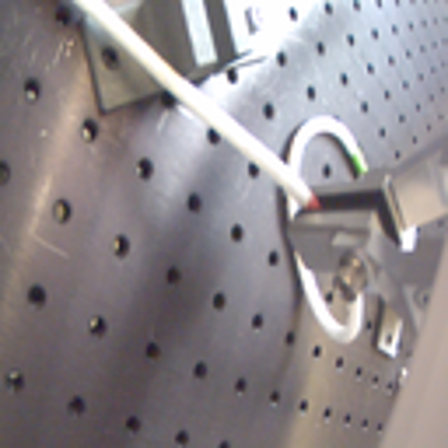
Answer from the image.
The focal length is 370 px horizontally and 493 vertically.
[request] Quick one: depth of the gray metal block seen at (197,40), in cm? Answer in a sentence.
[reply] The image puts the gray metal block seen at (197,40) at a depth of 12.0 centimetres.
